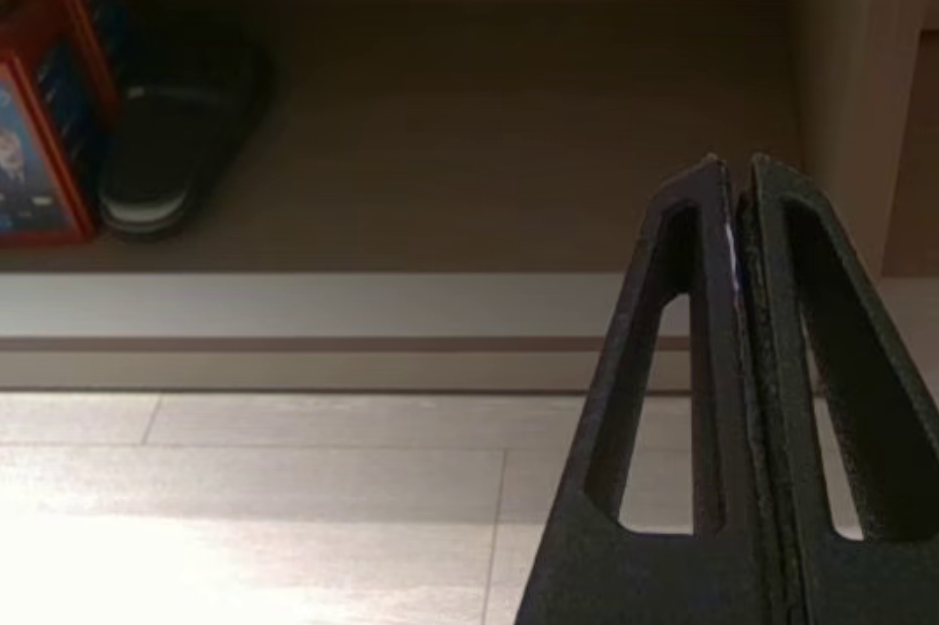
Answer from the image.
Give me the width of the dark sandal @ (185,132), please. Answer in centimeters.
10.9 cm.
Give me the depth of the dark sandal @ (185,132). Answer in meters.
1.033 m.
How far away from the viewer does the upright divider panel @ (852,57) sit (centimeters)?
75.0 cm.
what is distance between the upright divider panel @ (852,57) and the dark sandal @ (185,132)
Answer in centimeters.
61.6 cm.
